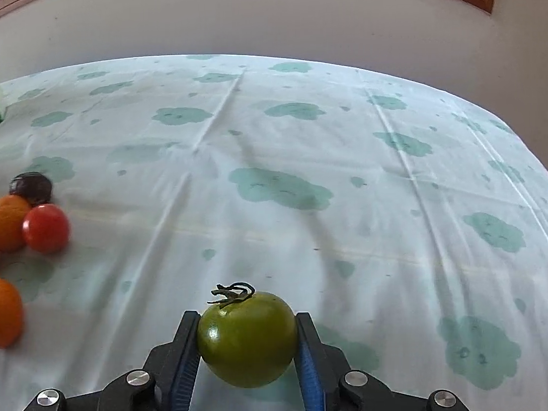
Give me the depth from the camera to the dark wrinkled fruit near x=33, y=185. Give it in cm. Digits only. 17.7
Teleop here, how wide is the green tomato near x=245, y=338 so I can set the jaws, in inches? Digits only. 1.4
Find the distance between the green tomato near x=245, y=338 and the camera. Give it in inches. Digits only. 3.8
